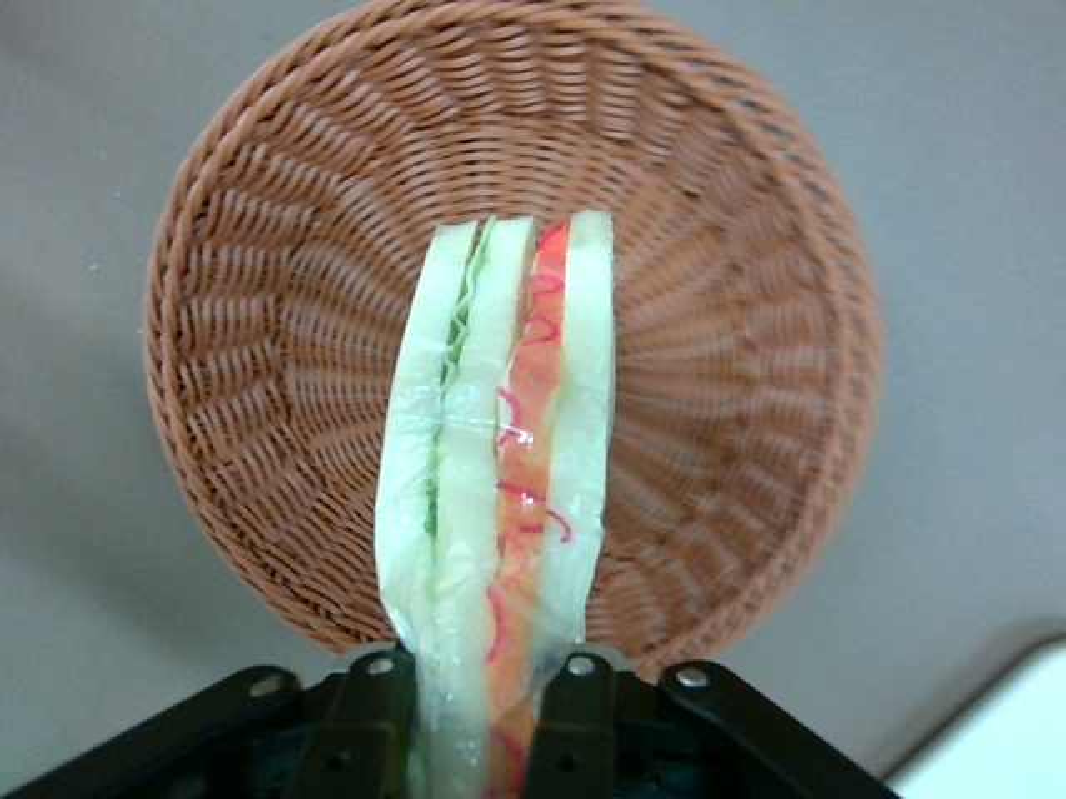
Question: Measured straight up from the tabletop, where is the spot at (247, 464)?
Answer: 35 mm

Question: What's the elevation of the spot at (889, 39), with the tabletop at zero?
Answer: 0 mm

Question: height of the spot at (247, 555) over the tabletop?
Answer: 54 mm

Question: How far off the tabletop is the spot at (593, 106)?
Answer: 26 mm

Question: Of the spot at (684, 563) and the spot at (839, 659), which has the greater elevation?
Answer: the spot at (684, 563)

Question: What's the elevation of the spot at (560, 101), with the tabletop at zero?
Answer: 21 mm

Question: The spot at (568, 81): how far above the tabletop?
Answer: 33 mm

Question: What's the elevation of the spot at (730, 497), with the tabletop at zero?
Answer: 26 mm

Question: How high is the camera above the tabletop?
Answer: 302 mm

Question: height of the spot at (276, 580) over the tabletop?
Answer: 51 mm

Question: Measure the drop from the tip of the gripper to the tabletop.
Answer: 159 mm

